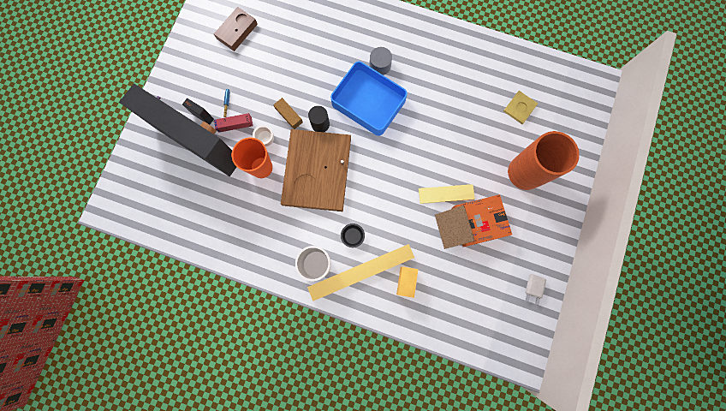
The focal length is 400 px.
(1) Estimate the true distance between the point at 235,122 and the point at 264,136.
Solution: 3 inches
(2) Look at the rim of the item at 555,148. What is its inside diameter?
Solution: 3 inches
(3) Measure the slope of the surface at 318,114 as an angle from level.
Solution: 0 degrees
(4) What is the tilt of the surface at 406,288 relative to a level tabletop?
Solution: 0 degrees
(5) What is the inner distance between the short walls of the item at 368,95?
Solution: 5 inches
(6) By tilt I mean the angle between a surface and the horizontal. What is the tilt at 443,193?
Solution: 0 degrees
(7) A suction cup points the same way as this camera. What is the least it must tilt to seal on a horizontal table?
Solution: 10 degrees
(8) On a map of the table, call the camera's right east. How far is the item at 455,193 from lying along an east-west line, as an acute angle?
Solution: 4 degrees
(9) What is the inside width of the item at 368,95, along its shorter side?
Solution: 4 inches
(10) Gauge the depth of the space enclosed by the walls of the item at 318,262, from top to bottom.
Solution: 3 inches
